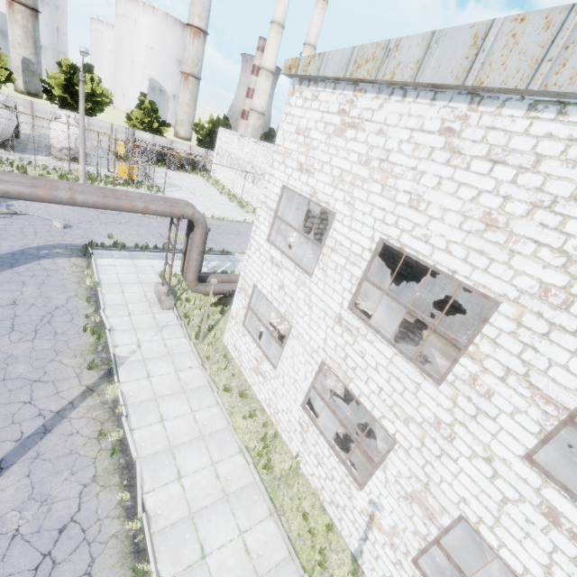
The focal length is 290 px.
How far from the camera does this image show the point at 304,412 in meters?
9.48

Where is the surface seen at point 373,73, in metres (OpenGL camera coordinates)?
(1.96, 4.96, -6.65)

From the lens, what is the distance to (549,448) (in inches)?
280

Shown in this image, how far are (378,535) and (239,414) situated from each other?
5590mm

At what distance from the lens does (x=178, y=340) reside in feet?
43.1

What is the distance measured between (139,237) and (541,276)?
73.7 feet

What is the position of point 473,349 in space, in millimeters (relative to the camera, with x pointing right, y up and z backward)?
(3522, -1157, -5484)

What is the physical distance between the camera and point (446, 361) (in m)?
9.29

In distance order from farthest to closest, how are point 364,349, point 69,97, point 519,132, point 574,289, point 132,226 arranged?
point 69,97 > point 132,226 > point 364,349 > point 519,132 > point 574,289

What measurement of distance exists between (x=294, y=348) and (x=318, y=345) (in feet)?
3.99

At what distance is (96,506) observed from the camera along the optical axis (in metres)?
7.21

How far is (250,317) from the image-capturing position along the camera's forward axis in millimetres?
13867

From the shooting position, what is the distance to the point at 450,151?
570cm

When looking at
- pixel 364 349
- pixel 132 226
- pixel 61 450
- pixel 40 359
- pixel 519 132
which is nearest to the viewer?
pixel 519 132

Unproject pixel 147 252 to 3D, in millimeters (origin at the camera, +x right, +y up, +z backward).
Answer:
(-9483, 2394, -19391)

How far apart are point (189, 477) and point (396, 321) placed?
8.46 metres

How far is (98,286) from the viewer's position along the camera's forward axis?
14359 millimetres

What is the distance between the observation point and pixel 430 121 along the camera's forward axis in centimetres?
598

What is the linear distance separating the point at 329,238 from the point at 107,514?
29.8 ft

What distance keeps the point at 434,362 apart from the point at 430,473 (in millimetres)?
3558

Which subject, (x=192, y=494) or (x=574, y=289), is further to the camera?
(x=192, y=494)

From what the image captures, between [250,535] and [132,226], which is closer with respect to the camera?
[250,535]

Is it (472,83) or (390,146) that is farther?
(390,146)
